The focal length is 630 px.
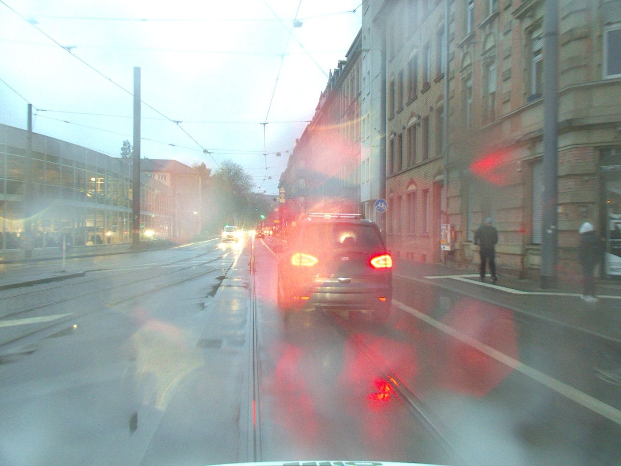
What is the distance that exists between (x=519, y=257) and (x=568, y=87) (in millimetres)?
5231

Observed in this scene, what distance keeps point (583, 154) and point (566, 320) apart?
6.44 meters

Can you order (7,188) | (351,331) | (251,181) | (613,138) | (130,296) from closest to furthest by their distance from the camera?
(351,331)
(130,296)
(613,138)
(7,188)
(251,181)

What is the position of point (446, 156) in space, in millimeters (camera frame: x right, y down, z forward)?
(5704, -3074, 26415)

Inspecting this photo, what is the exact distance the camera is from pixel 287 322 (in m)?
9.68

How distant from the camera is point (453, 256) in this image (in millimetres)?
25909

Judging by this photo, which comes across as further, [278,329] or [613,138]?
[613,138]

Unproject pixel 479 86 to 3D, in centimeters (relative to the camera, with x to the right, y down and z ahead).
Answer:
(621, -514, 2316)

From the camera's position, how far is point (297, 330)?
9.51m

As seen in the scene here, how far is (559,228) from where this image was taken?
1599cm

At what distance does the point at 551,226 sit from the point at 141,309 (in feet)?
32.6

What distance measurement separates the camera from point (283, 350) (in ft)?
30.7

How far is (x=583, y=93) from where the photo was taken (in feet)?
51.8

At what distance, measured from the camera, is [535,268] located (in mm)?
18438

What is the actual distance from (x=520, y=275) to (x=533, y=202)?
2.16m

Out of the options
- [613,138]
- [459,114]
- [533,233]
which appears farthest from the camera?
[459,114]

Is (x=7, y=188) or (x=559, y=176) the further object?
(x=7, y=188)

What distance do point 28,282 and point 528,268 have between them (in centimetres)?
1415

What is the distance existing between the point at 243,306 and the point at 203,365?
2.40m

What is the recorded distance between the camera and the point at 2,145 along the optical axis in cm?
3623

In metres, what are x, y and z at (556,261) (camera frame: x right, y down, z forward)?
(6.60, 0.73, 16.91)

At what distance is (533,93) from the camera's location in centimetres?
1828

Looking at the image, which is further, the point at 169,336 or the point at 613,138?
the point at 613,138
